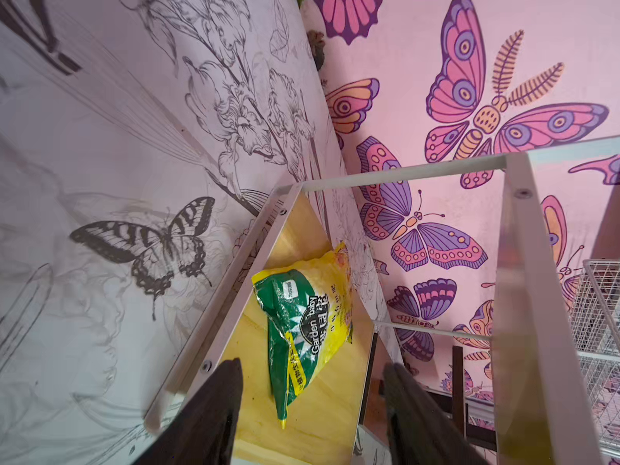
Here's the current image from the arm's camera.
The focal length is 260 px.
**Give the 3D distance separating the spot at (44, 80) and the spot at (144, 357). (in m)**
0.145

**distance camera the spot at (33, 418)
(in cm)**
12.1

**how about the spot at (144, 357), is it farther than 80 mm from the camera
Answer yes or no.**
Yes.

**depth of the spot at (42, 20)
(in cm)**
12.4

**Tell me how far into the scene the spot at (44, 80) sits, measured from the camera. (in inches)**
4.9

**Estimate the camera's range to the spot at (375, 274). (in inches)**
21.6

